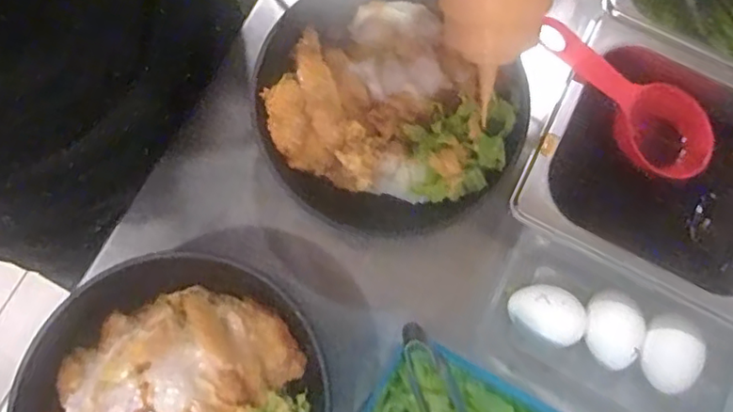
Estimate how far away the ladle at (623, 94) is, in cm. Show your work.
Edges: (542, 44), (714, 142)
Actual size ≈ 13.9 cm
Size in pixels = √((714 - 542)² + (142 - 44)²) = 198 px
Focal length ≈ 610 px
Depth = focal length × actual size / size in pixels = 610 × 13.9 / 198 = 42.8 cm
